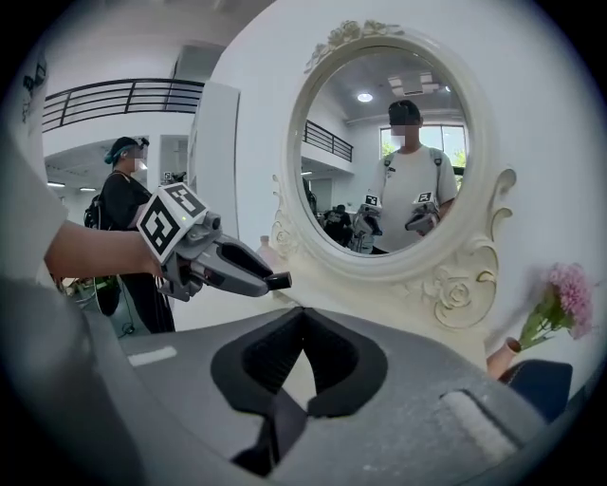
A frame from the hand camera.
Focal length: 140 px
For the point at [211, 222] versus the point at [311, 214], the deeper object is the point at [311, 214].
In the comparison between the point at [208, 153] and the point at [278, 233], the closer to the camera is the point at [278, 233].
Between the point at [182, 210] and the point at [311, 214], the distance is 14 inches.
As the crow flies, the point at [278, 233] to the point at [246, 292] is 14 inches.
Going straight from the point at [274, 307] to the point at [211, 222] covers 14 inches.
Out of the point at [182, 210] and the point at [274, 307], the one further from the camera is the point at [274, 307].
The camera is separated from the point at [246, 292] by 7 inches.
